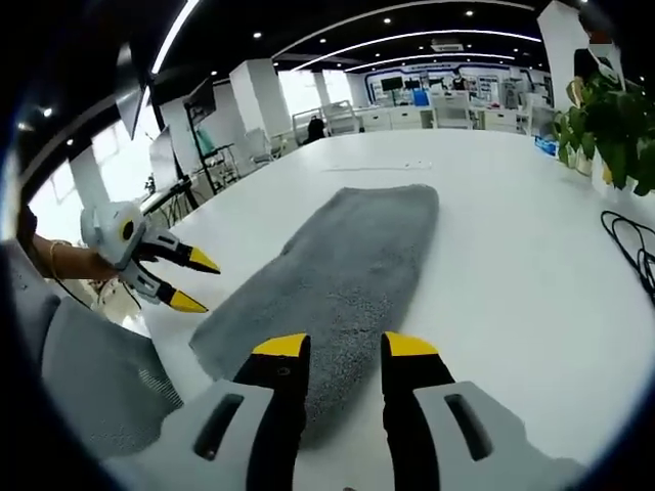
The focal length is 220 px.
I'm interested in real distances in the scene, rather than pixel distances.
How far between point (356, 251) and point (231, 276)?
0.189 metres

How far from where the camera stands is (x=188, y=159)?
3651 millimetres

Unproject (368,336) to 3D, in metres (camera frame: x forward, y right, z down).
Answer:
(0.157, 0.023, 0.076)

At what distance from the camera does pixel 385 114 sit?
243.1 cm

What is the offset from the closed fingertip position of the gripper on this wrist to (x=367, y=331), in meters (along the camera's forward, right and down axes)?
(0.033, 0.012, 0.018)

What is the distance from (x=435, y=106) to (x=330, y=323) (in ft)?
9.169

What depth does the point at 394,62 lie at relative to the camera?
4.960 meters

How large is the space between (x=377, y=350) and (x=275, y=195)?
0.467 m

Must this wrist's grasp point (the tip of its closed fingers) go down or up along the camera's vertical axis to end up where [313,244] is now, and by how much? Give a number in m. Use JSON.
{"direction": "up", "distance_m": 0.048}

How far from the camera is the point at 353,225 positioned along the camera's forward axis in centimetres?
29.5

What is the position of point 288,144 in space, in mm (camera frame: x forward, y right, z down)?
(3249, -833, -1548)

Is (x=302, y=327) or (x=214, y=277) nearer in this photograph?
(x=302, y=327)

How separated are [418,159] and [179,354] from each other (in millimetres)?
627

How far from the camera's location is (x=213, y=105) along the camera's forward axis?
4.517ft

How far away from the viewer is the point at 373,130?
8.660 ft

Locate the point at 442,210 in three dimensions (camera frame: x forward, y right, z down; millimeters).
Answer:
(300, 156, -44)

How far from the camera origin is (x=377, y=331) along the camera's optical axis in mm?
160

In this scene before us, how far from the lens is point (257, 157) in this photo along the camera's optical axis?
3.189 m

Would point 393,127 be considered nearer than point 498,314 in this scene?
No

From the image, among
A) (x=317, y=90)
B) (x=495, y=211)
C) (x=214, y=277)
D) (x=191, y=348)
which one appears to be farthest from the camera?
(x=317, y=90)

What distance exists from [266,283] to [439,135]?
81.9 cm

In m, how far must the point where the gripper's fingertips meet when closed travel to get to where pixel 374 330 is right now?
0.041

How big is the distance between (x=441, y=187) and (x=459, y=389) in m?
0.371

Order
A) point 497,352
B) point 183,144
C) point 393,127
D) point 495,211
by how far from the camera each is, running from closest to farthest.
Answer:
point 497,352 → point 495,211 → point 393,127 → point 183,144

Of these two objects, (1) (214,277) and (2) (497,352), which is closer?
(2) (497,352)

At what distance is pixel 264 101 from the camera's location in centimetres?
367.2

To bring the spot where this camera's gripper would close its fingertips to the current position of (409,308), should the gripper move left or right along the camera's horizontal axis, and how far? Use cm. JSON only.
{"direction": "right", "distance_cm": 5.4}
